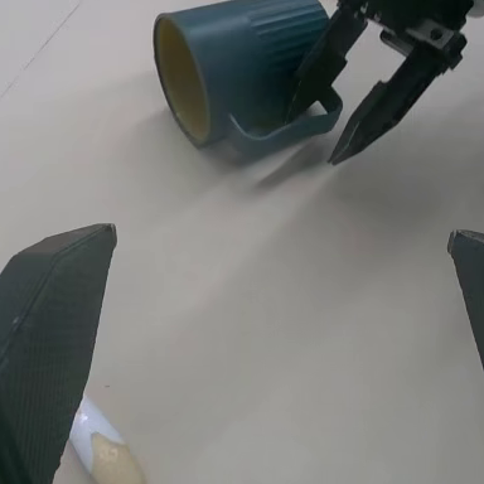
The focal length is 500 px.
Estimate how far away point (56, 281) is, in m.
0.071
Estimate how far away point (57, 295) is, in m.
0.071
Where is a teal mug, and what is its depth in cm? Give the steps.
Location: (237, 68)
Opposite edges: (233, 0), (264, 155)
Size in the image = √((264 − 233)² + (155 − 0)²) = 158 px
Actual size ≈ 9.1 cm
Depth = focal length × actual size / size in the image = 500 × 9.1 / 158 = 28.8 cm
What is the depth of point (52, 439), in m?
0.070
